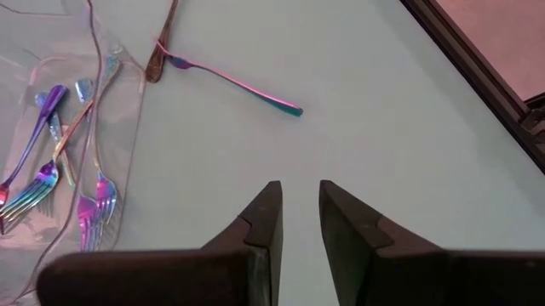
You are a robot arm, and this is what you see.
Say which is more distant from the camera: the surface at (518, 25) or the surface at (338, 271).
surface at (518, 25)
how far between the surface at (83, 167) and the surface at (61, 134)
Use inches. Leave out the unit.
1.9
Compute the depth of the surface at (300, 118) in camera coordinates. Use inches. Leave out the unit.
12.2
what depth is the surface at (61, 134) at
Use inches. Leave out the unit.
12.6
How far away does the surface at (482, 133) sit from the point where this was shot, in inches? Leave out the unit.
11.5
How far does the camera sit from the surface at (83, 167), in inches? Leave out the unit.
12.4
From the camera's point of view, is the surface at (286, 38) more than 5.3 inches away? Answer yes or no.
Yes.
Measure how far the surface at (286, 38) and the surface at (482, 133) are from each other. Use inches. Leave out the unit.
9.4
